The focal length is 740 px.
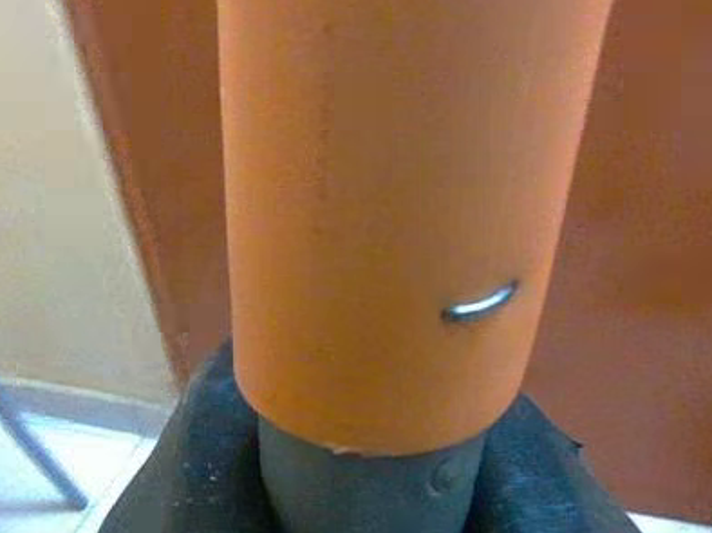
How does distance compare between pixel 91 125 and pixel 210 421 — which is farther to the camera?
pixel 91 125

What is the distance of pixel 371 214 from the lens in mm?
58

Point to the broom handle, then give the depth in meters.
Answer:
[403, 172], 0.057 meters

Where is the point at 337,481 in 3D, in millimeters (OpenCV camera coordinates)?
(-1, 18, 60)

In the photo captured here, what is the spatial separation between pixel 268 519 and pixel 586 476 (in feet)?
0.096

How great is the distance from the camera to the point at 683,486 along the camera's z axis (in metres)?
0.928

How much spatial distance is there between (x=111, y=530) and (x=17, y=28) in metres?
0.934

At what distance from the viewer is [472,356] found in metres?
0.057

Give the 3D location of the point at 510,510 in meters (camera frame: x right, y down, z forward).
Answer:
(0.013, 0.021, 0.063)

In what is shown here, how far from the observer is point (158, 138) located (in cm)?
88.6

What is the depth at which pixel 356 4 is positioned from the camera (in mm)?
52

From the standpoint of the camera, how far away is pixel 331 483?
0.060 m

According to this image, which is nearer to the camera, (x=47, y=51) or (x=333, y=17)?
(x=333, y=17)

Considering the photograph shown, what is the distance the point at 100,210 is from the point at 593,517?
3.206 ft

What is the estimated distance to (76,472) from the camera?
43.37 inches

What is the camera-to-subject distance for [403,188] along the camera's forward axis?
0.188 feet
